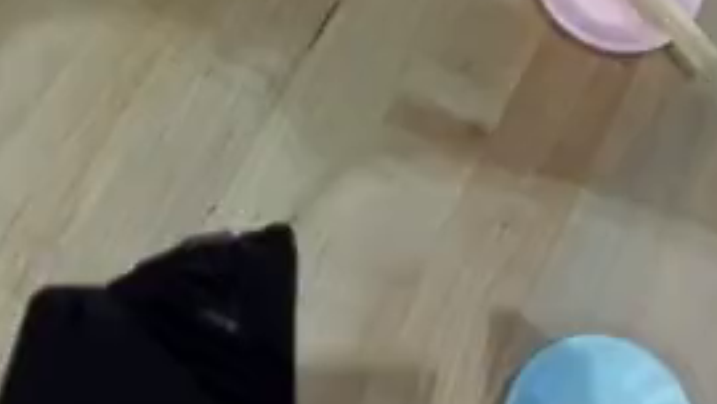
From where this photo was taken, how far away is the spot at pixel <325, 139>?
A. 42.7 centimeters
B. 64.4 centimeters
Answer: A. 42.7 centimeters
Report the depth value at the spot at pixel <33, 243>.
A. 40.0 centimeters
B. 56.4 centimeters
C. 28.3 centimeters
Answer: A. 40.0 centimeters
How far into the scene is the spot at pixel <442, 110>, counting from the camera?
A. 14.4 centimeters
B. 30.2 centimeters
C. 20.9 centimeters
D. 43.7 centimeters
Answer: D. 43.7 centimeters
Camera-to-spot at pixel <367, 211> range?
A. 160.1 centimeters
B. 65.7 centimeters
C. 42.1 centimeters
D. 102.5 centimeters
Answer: C. 42.1 centimeters
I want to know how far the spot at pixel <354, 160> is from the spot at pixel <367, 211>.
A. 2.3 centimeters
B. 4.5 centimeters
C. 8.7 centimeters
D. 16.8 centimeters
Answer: A. 2.3 centimeters
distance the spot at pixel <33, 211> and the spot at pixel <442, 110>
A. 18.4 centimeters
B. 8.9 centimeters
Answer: A. 18.4 centimeters
